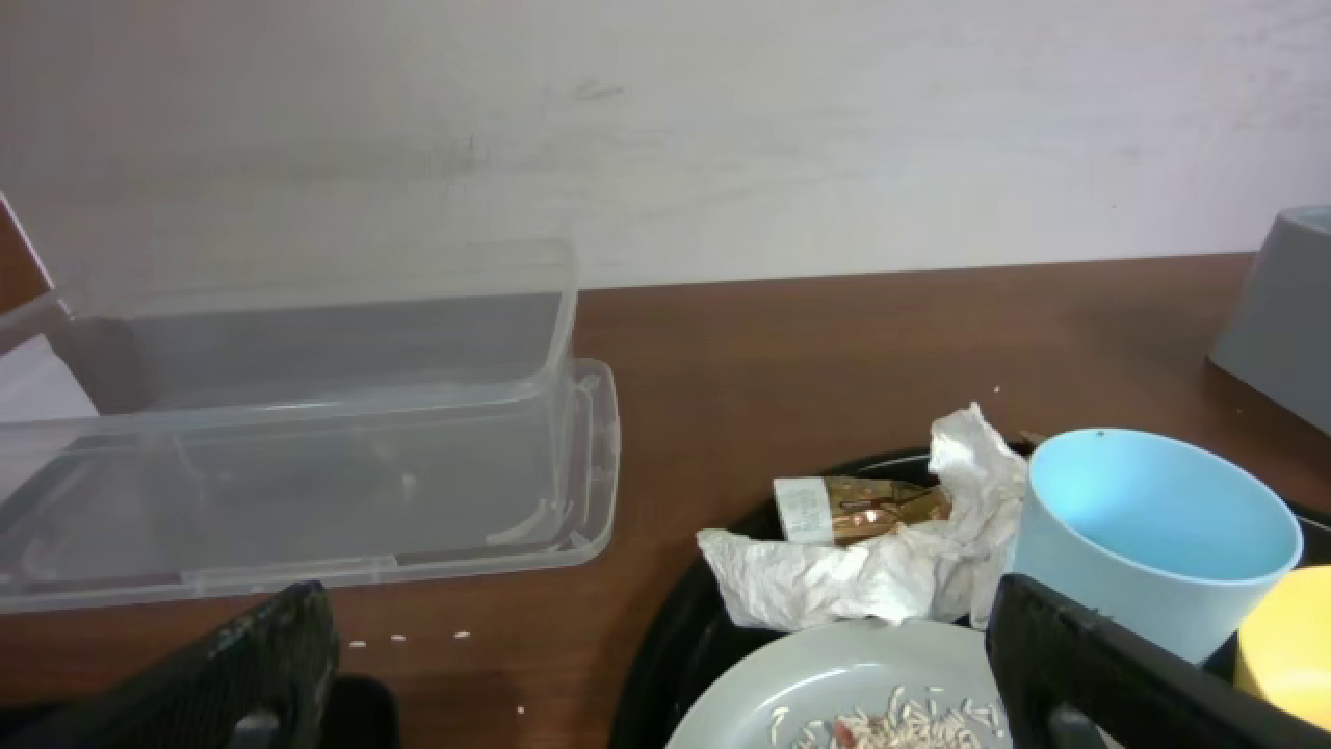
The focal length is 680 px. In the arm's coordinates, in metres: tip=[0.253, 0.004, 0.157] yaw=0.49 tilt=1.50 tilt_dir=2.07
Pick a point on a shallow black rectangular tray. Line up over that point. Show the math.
Shallow black rectangular tray: pixel (695, 643)
Spot straight below the gripper: below the image
Error right in the image ≈ 0.005 m
Error up in the image ≈ 0.123 m
Image right, in the arm's axes = (cos(yaw), sin(yaw)) = (cos(0.49), sin(0.49)) = (0.882, 0.471)
Image up, in the arm's axes = (-sin(yaw), cos(yaw)) = (-0.471, 0.882)
Move = error right × image right + error up × image up = 0.005 × (0.882, 0.471) + 0.123 × (-0.471, 0.882) = (-0.054, 0.111) m
New position = tip + move = (0.253, 0.004) + (-0.054, 0.111) = (0.199, 0.115) m
Distance to move = √((-0.054)² + 0.111²) = 0.123 m
Lined up to begin with (within 0.02 m)? 0.123 ≥ 0.02, so no
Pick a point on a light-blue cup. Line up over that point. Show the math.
Light-blue cup: pixel (1157, 533)
Spot straight below the gripper: below the image
Error right in the image ≈ 0.182 m
Error up in the image ≈ 0.127 m
Image right, in the arm's axes = (cos(yaw), sin(yaw)) = (cos(0.49), sin(0.49)) = (0.882, 0.471)
Image up, in the arm's axes = (-sin(yaw), cos(yaw)) = (-0.471, 0.882)
Move = error right × image right + error up × image up = 0.182 × (0.882, 0.471) + 0.127 × (-0.471, 0.882) = (0.101, 0.198) m
New position = tip + move = (0.253, 0.004) + (0.101, 0.198) = (0.354, 0.202) m
Distance to move = √(0.101² + 0.198²) = 0.222 m
Lined up to begin with (within 0.02 m)? 0.222 ≥ 0.02, so no
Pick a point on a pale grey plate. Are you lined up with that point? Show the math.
Pale grey plate: pixel (828, 668)
Spot straight below the gripper: below the image
Error right in the image ≈ 0.054 m
Error up in the image ≈ 0.099 m
Image right, in the arm's axes = (cos(yaw), sin(yaw)) = (cos(0.49), sin(0.49)) = (0.882, 0.471)
Image up, in the arm's axes = (-sin(yaw), cos(yaw)) = (-0.471, 0.882)
Move = error right × image right + error up × image up = 0.054 × (0.882, 0.471) + 0.099 × (-0.471, 0.882) = (0.001, 0.113) m
New position = tip + move = (0.253, 0.004) + (0.001, 0.113) = (0.254, 0.117) m
Distance to move = √(0.001² + 0.113²) = 0.113 m
Lined up (within 0.02 m)? 0.113 ≥ 0.02, so no
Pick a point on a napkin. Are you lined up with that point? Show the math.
Napkin: pixel (922, 573)
Spot straight below the gripper: below the image
Error right in the image ≈ 0.096 m
Error up in the image ≈ 0.130 m
Image right, in the arm's axes = (cos(yaw), sin(yaw)) = (cos(0.49), sin(0.49)) = (0.882, 0.471)
Image up, in the arm's axes = (-sin(yaw), cos(yaw)) = (-0.471, 0.882)
Move = error right × image right + error up × image up = 0.096 × (0.882, 0.471) + 0.130 × (-0.471, 0.882) = (0.023, 0.160) m
New position = tip + move = (0.253, 0.004) + (0.023, 0.160) = (0.276, 0.164) m
Distance to move = √(0.023² + 0.160²) = 0.162 m
Lined up (within 0.02 m)? 0.162 ≥ 0.02, so no
